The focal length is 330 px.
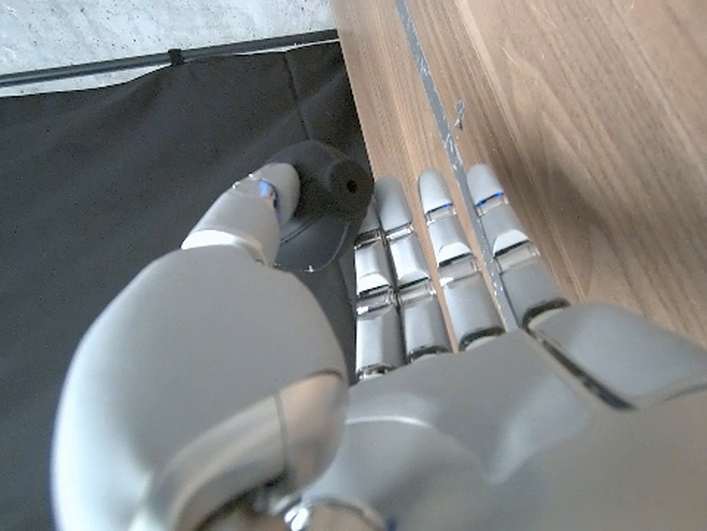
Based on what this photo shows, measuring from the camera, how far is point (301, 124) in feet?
2.144

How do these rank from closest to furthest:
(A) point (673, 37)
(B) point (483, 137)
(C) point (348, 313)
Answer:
(A) point (673, 37)
(B) point (483, 137)
(C) point (348, 313)

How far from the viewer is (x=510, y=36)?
0.206 m

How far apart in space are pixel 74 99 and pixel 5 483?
0.574m

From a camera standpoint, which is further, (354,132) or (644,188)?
(354,132)

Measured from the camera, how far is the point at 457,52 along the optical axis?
269mm

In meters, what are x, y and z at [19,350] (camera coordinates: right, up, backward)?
(-0.458, -0.109, -0.491)

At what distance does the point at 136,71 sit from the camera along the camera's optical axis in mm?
681

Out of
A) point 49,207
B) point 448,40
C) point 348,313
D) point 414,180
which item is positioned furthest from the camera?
point 49,207

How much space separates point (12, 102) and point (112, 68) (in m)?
0.169

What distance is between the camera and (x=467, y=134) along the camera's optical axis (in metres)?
0.273

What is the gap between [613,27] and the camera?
141 millimetres

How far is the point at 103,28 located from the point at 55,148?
0.314 meters

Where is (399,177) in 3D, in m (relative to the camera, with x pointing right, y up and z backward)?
(0.066, 0.112, -0.455)

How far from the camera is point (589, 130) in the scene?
160mm

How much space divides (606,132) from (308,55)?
69.8 centimetres

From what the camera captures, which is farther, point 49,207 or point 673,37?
point 49,207

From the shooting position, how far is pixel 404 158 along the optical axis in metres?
0.427

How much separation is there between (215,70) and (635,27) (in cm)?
72.9

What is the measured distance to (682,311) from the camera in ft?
0.420

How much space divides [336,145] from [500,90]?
1.471ft

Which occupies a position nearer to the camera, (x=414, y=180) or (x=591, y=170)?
(x=591, y=170)

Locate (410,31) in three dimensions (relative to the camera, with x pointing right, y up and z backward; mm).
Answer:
(62, 229, -353)
